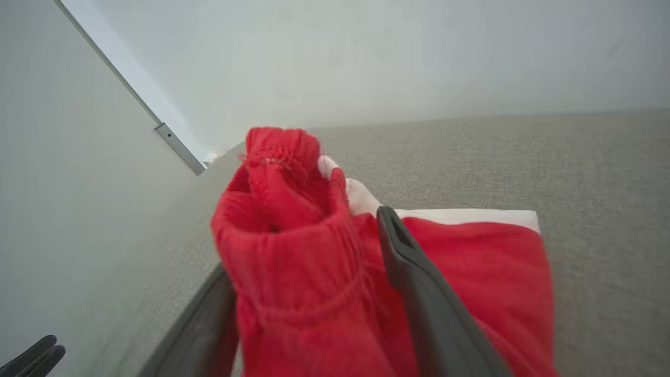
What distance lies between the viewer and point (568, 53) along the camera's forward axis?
269 mm

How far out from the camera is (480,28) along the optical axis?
0.30 m

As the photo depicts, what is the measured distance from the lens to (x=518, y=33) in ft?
0.94

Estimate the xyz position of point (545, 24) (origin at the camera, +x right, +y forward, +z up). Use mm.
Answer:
(228, 267, 175)

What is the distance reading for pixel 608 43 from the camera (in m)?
0.24

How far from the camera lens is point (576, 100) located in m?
0.29

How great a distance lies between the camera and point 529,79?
1.009 feet

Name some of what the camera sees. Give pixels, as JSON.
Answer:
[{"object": "ribbed hem", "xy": [282, 252]}]

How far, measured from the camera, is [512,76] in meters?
0.32

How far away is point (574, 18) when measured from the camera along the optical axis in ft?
0.82
